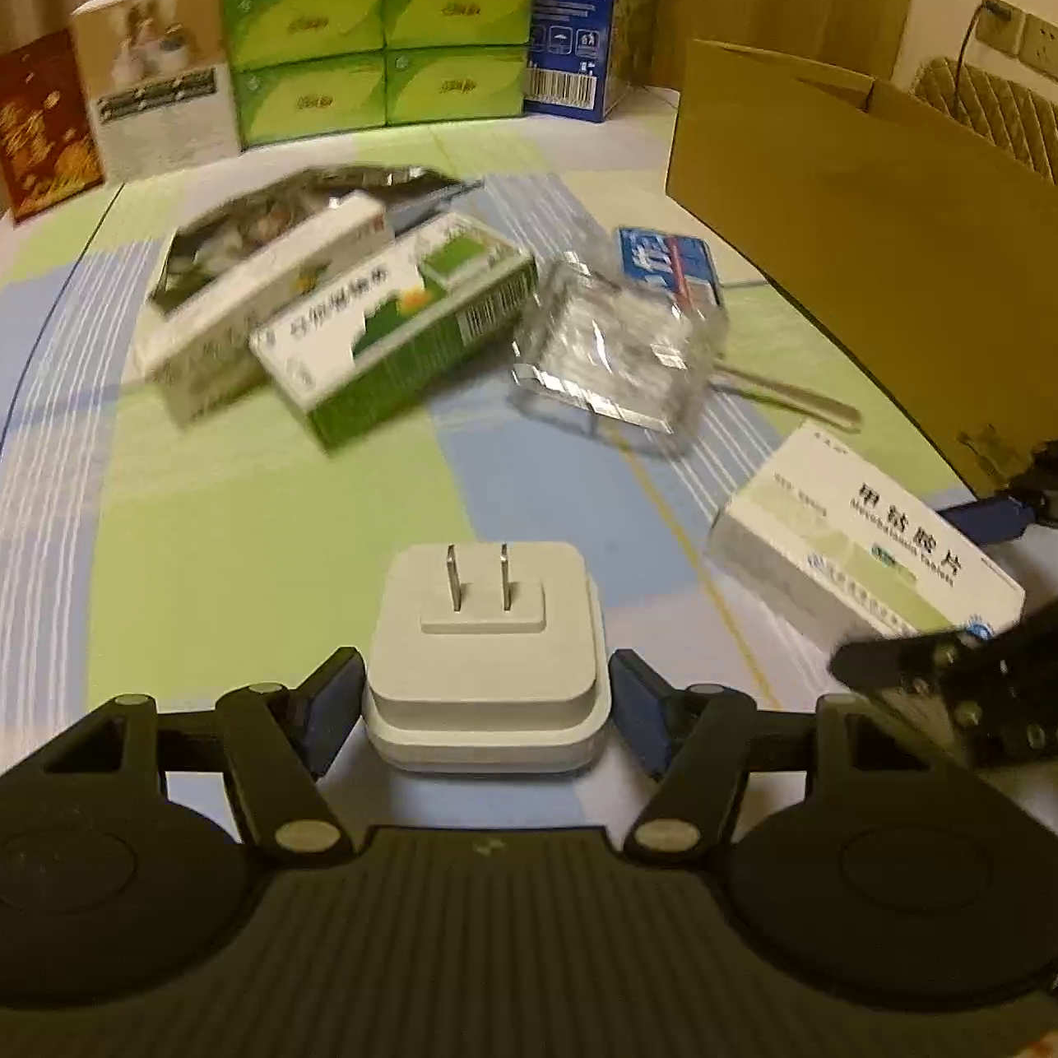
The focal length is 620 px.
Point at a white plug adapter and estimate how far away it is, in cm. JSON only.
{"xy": [483, 647], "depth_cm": 13.9}
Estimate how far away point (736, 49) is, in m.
0.31
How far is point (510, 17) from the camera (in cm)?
41.7
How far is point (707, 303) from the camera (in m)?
0.27
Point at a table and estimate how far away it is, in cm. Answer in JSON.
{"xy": [187, 582], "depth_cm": 20.3}
